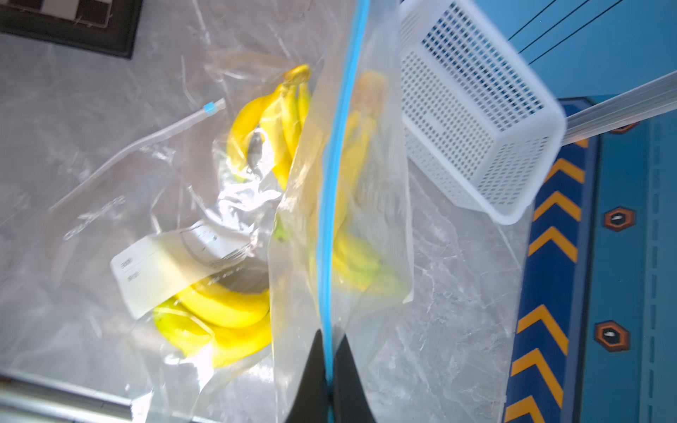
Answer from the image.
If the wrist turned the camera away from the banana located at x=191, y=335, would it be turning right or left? Right
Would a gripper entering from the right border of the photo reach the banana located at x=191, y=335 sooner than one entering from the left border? No
